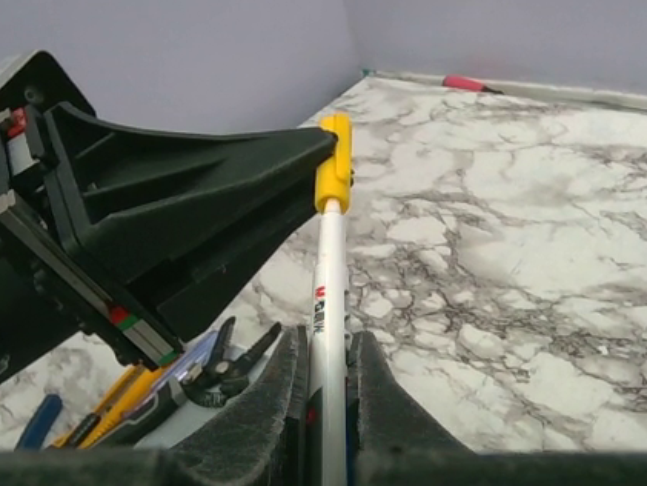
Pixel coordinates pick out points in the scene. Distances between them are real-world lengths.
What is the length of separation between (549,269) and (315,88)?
1.563 feet

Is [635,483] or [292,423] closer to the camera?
[635,483]

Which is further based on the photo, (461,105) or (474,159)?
(461,105)

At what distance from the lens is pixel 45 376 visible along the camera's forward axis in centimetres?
52.8

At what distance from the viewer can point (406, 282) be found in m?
0.496

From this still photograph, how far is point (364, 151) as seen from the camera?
67.9cm

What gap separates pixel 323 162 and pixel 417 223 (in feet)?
1.216

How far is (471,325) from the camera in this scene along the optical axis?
44.1 centimetres

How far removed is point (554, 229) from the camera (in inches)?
19.56

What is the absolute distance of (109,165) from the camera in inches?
8.68

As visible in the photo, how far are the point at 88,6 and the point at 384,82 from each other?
36.9cm

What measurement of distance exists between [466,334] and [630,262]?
141 mm

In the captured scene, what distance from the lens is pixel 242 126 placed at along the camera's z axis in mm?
763

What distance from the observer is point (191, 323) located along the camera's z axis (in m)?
0.205

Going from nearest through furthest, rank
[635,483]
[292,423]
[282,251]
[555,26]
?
1. [635,483]
2. [292,423]
3. [282,251]
4. [555,26]

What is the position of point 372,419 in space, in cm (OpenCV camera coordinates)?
(0.8, 2.7, 9.2)

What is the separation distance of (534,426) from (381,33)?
612mm

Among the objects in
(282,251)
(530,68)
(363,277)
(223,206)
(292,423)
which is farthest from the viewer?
(530,68)

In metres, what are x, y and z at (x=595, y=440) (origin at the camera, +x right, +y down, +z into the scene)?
(0.163, 0.118, 0.345)

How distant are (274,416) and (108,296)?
0.364 feet

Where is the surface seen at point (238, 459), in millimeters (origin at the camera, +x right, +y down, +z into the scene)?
(-11, 28, 77)

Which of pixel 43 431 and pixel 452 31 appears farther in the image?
pixel 452 31

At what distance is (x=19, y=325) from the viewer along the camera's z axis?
0.203 meters
